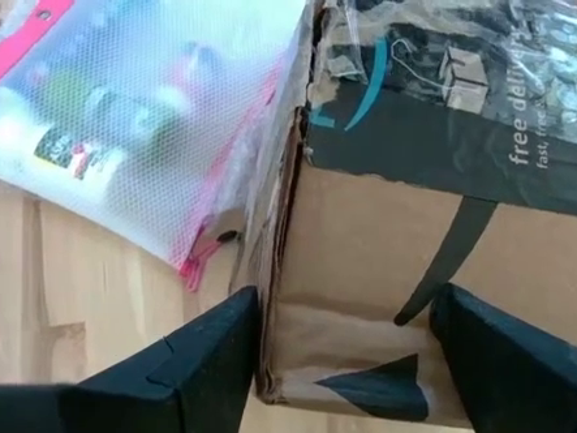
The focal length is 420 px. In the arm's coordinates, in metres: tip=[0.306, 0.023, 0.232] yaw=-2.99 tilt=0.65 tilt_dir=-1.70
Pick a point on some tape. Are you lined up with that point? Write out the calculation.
Tape: at (464, 78)
Where the gripper would land if lowered vertically: (351, 312)
Error right in the image ≈ 0.029 m
Error up in the image ≈ 0.061 m
Image right, in the arm's axes = (cos(yaw), sin(yaw)) = (cos(-2.99), sin(-2.99)) = (-0.989, -0.151)
Image up, in the arm's axes = (-sin(yaw), cos(yaw)) = (0.151, -0.989)
Move = error right × image right + error up × image up = 0.029 × (-0.989, -0.151) + 0.061 × (0.151, -0.989) = (-0.019, -0.065) m
New position = tip + move = (0.306, 0.023) + (-0.019, -0.065) = (0.287, -0.042) m
Distance to move = √((-0.019)² + (-0.065)²) = 0.068 m
Lined up (within 0.02 m)? 0.068 ≥ 0.02, so no
